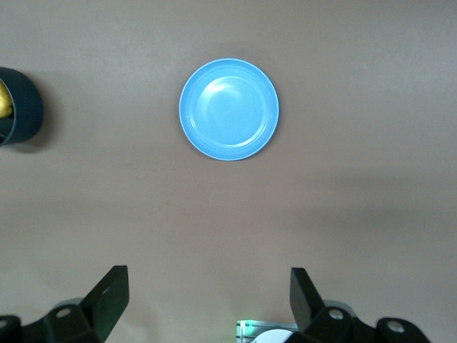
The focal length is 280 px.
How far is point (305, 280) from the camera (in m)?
0.13
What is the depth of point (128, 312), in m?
0.69
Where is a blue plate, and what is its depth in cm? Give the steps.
Position in the image: (229, 103)
Edges: (229, 58), (229, 160)
Apparent size = 160 − 58 = 102 px
Physical size ≈ 19.9 cm
Distance from the camera = focal length × physical size / apparent size = 280 × 19.9 / 102 = 54.6 cm
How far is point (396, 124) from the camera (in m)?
0.55
